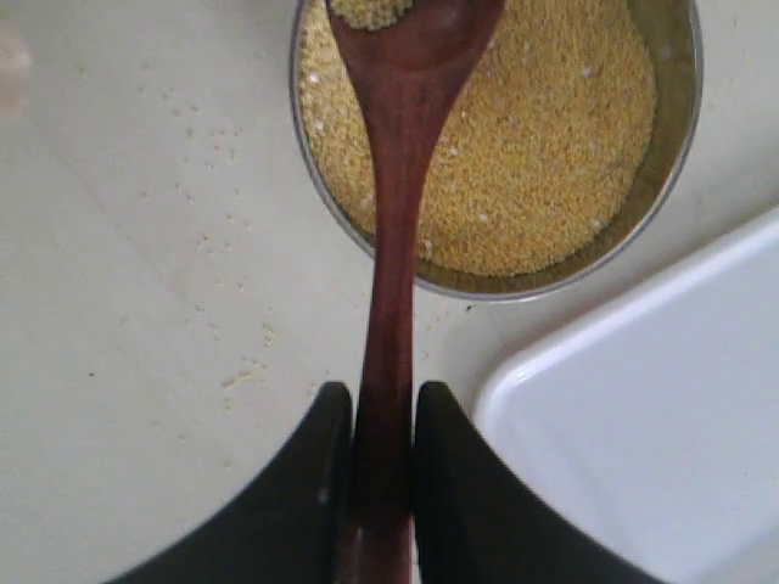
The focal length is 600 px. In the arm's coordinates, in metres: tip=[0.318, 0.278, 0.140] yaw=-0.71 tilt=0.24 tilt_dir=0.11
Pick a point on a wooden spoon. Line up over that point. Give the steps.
Wooden spoon: at (409, 67)
Going straight down, the gripper lands at: (383, 425)
Gap right in the picture ~ 0.005 m
Gap up in the picture ~ 0.070 m
Picture right, in the arm's axes = (cos(yaw), sin(yaw)) = (cos(-0.71), sin(-0.71)) = (0.758, -0.652)
Picture up, in the arm's axes = (-sin(yaw), cos(yaw)) = (0.652, 0.758)
Move = gap right * picture right + gap up * picture up = 0.005 * (0.758, -0.652) + 0.070 * (0.652, 0.758) = (0.049, 0.050) m
Goal = tip + move = (0.318, 0.278) + (0.049, 0.050) = (0.367, 0.328) m
Distance to move = sqrt(0.049**2 + 0.050**2) = 0.070 m
Lined up before the move (within 0.02 m)? 0.070 >= 0.02, so no
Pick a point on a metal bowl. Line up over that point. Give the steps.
Metal bowl: at (670, 24)
Going straight down, the gripper lands at: (383, 425)
Gap right in the picture ~ 0.112 m
Gap up in the picture ~ 0.099 m
Picture right, in the arm's axes = (cos(yaw), sin(yaw)) = (cos(-0.71), sin(-0.71)) = (0.758, -0.652)
Picture up, in the arm's axes = (-sin(yaw), cos(yaw)) = (0.652, 0.758)
Move = gap right * picture right + gap up * picture up = 0.112 * (0.758, -0.652) + 0.099 * (0.652, 0.758) = (0.149, 0.002) m
Goal = tip + move = (0.318, 0.278) + (0.149, 0.002) = (0.467, 0.280) m
Distance to move = sqrt(0.149**2 + 0.002**2) = 0.149 m
Lined up before the move (within 0.02 m)? 0.149 >= 0.02, so no
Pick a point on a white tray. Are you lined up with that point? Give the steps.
White tray: at (637, 419)
Going straight down, the gripper lands at: (383, 425)
Gap right in the picture ~ 0.157 m
Gap up in the picture ~ -0.074 m
Picture right, in the arm's axes = (cos(yaw), sin(yaw)) = (cos(-0.71), sin(-0.71)) = (0.758, -0.652)
Picture up, in the arm's axes = (-sin(yaw), cos(yaw)) = (0.652, 0.758)
Move = gap right * picture right + gap up * picture up = 0.157 * (0.758, -0.652) + (-0.074) * (0.652, 0.758) = (0.071, -0.158) m
Goal = tip + move = (0.318, 0.278) + (0.071, -0.158) = (0.389, 0.120) m
Distance to move = sqrt(0.071**2 + (-0.158)**2) = 0.173 m
Lined up (within 0.02 m)? 0.173 >= 0.02, so no
